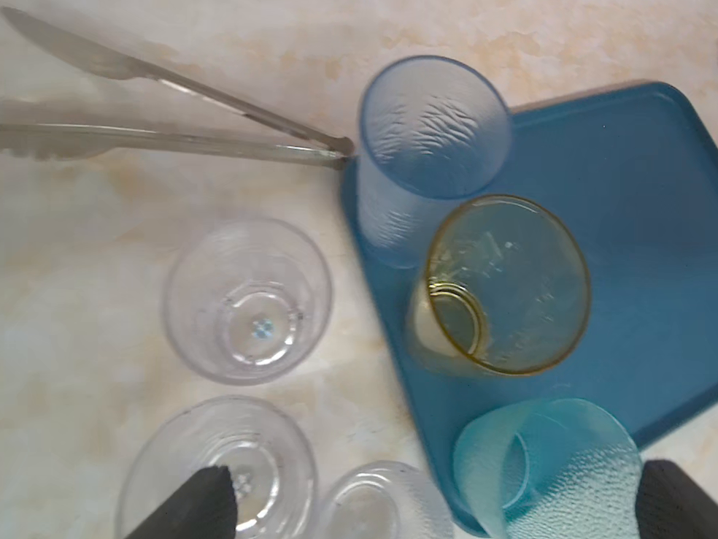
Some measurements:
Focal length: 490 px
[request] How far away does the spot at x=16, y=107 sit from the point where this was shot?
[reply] 366 mm
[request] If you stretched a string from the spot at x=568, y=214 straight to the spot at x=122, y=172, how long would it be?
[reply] 345 mm
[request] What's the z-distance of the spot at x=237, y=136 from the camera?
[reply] 380 mm
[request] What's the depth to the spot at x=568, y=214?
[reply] 399 mm
